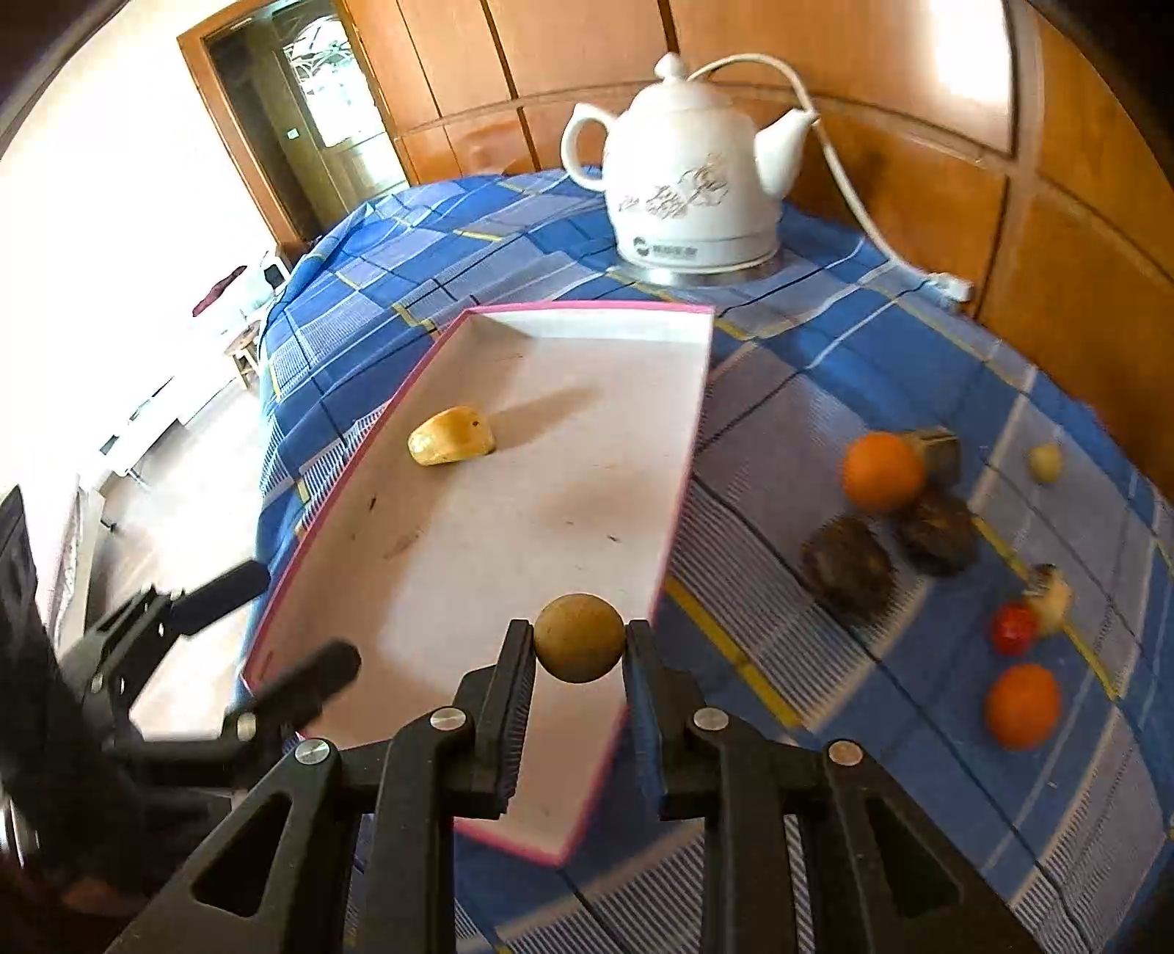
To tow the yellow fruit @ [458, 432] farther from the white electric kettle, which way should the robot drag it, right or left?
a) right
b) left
b
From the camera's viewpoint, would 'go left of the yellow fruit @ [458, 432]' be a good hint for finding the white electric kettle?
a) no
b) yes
a
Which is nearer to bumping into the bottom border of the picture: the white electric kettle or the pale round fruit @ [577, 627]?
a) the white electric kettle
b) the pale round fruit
b
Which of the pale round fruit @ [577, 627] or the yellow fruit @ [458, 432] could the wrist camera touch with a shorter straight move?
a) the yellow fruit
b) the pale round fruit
b
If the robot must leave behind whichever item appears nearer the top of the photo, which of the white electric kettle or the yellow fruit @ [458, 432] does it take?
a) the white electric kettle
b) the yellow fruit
b
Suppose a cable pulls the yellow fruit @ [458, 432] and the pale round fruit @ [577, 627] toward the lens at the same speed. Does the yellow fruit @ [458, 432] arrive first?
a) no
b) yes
a
